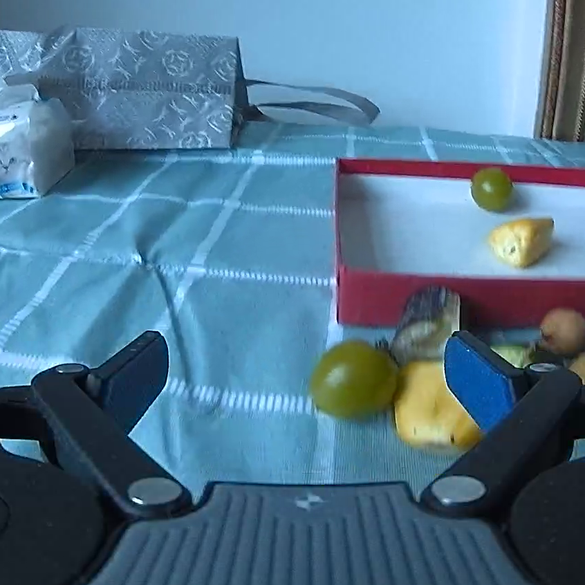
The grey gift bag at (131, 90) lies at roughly 51 cm from the camera.
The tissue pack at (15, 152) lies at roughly 39 cm from the camera.
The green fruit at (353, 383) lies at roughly 20 cm from the camera.
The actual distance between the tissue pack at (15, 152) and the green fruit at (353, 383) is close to 35 cm.
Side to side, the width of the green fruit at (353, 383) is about 3 cm.
